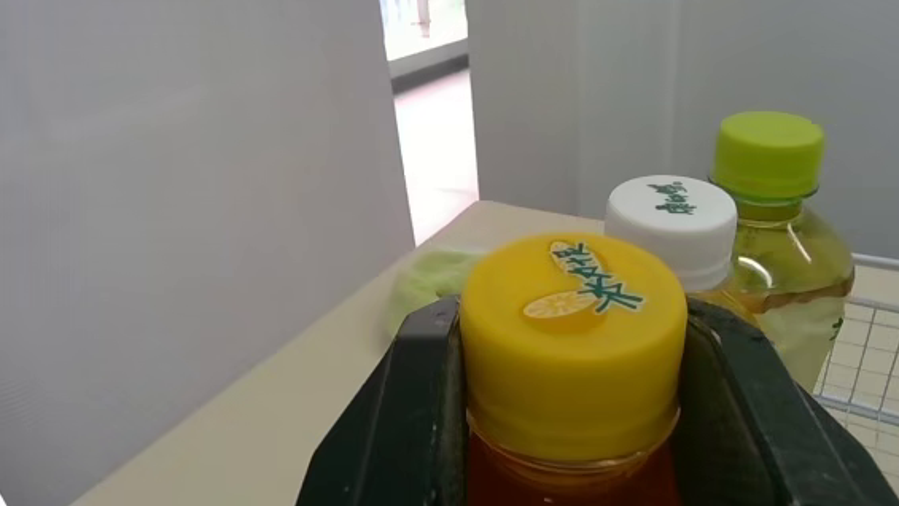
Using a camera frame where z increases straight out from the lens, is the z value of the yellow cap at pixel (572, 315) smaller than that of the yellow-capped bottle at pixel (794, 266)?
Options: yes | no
yes
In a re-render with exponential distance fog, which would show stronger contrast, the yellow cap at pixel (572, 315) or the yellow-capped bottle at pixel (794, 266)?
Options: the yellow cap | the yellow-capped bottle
the yellow cap
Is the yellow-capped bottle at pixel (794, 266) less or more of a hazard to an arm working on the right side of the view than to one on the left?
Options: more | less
more
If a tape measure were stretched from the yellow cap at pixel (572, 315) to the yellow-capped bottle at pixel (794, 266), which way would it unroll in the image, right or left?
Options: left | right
right
